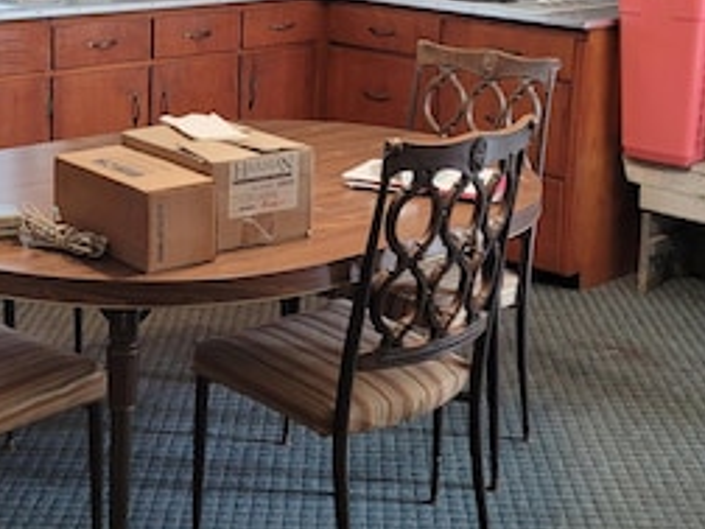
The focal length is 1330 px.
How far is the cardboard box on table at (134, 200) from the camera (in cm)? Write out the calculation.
Opposite edges: (52, 182), (217, 244)
True span ≈ 30.4 cm
Span in the image = √((217 - 52)² + (244 - 182)²) = 176 px
Depth = focal length × true span / span in the image = 1330 × 30.4 / 176 = 229.7 cm
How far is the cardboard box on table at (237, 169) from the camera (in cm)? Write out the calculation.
Opposite edges: (126, 145), (311, 150)
True span ≈ 33.5 cm
Span in the image = √((311 - 126)² + (150 - 145)²) = 185 px
Depth = focal length × true span / span in the image = 1330 × 33.5 / 185 = 240.8 cm
